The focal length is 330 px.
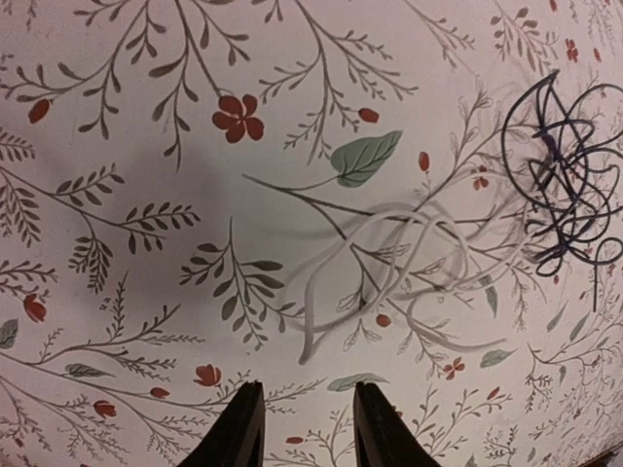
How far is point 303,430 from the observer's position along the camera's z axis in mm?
146

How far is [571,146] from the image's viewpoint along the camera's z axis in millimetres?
154

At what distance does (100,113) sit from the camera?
3.90 inches

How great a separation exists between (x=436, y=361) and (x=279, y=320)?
89mm

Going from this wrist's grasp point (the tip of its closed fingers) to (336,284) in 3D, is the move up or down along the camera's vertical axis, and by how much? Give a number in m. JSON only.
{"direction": "up", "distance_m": 0.029}

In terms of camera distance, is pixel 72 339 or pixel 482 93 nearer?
pixel 72 339

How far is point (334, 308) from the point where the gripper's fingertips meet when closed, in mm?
47

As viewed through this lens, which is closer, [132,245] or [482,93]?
[132,245]

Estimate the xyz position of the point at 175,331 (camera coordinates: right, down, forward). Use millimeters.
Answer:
(-53, 41, 121)

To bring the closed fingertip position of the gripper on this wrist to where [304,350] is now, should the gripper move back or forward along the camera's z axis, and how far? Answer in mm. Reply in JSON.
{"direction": "forward", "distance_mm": 42}

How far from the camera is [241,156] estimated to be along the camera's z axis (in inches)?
4.52

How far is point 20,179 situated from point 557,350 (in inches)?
13.09

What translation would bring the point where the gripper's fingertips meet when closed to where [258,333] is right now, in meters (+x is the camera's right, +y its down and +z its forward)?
(-0.021, -0.009, 0.036)

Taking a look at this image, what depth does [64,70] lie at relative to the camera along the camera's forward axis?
92 mm

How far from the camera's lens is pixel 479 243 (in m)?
0.15

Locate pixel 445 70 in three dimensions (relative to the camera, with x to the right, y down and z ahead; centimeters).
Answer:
(6.0, -6.9, 12.6)

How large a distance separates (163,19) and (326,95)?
2.71 inches

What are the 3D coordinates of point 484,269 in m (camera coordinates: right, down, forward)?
(0.089, 0.020, 0.151)

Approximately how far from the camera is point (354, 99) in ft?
0.39

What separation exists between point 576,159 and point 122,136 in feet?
0.78

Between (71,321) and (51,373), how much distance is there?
3.4cm

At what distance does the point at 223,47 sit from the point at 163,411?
0.15m

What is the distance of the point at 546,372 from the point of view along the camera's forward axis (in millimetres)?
192

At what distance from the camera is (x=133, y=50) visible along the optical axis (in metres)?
0.10
